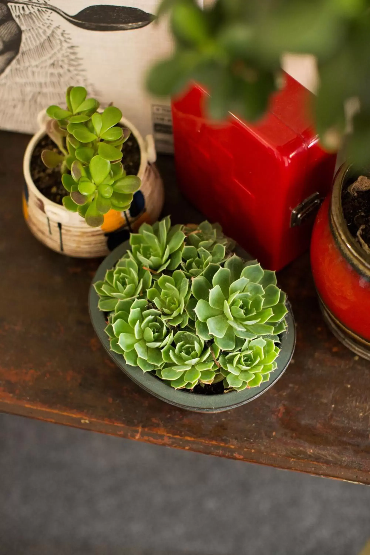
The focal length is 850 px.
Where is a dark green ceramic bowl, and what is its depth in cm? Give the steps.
Location: (164, 387)
Endpoints: (90, 316), (263, 392)
Apparent size = sqrt((263 - 90)^2 + (392 - 316)^2) = 189 px
Physical size: about 17.1 cm
Depth = focal length * physical size / apparent size = 850 * 17.1 / 189 = 76.9 cm
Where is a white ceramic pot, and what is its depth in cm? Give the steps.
Location: (75, 225)
Endpoints: (27, 223), (162, 187)
Apparent size = sqrt((162 - 27)^2 + (223 - 187)^2) = 140 px
Physical size: about 13.9 cm
Depth = focal length * physical size / apparent size = 850 * 13.9 / 140 = 84.4 cm
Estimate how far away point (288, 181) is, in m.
0.752
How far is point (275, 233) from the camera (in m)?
0.817
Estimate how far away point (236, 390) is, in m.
0.764
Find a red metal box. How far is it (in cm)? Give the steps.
Location: (255, 172)
Endpoints: (190, 89), (308, 244)
Apparent size = sqrt((308 - 190)^2 + (244 - 89)^2) = 195 px
Physical size: about 18.3 cm
Depth = focal length * physical size / apparent size = 850 * 18.3 / 195 = 79.8 cm
